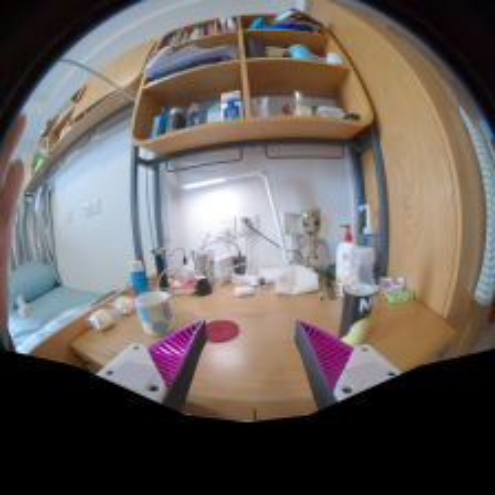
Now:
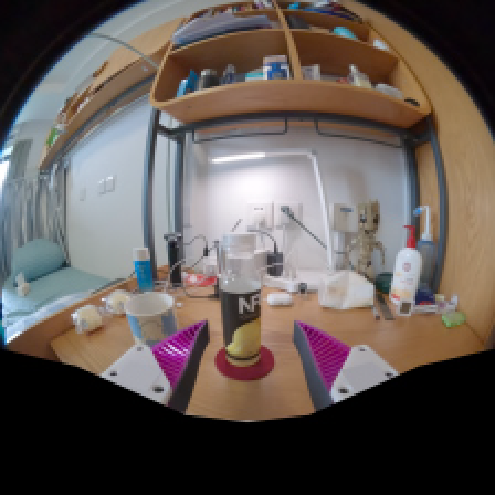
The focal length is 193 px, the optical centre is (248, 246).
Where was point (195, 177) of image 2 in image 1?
[171, 199]
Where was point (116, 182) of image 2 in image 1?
[101, 204]
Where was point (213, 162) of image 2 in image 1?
[184, 188]
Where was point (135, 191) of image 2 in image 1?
[119, 214]
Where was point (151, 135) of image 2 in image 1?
[133, 168]
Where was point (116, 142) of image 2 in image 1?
[96, 167]
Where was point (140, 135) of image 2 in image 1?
[119, 162]
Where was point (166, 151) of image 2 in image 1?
[145, 178]
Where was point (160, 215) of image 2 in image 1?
[144, 236]
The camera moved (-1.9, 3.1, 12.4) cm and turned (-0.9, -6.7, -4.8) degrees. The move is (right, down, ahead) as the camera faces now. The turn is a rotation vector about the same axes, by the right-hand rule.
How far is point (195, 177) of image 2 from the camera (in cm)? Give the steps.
In image 1: (171, 199)
Lens distortion: too large to triangulate
Estimated depth: about 67.7 cm
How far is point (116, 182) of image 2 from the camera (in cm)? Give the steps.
In image 1: (101, 204)
Lens distortion: too large to triangulate
Estimated depth: about 78.6 cm
